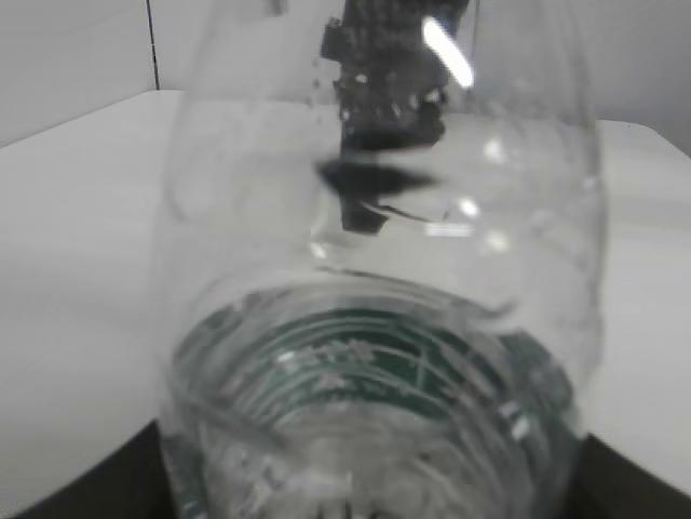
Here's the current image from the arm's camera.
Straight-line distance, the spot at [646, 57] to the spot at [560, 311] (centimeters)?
44 centimeters
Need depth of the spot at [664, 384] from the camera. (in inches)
9 inches
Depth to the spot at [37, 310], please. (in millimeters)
245 millimeters
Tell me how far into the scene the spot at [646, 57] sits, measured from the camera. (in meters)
0.59 meters
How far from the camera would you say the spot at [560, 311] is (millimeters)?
288 millimeters
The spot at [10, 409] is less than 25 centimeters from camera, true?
Yes
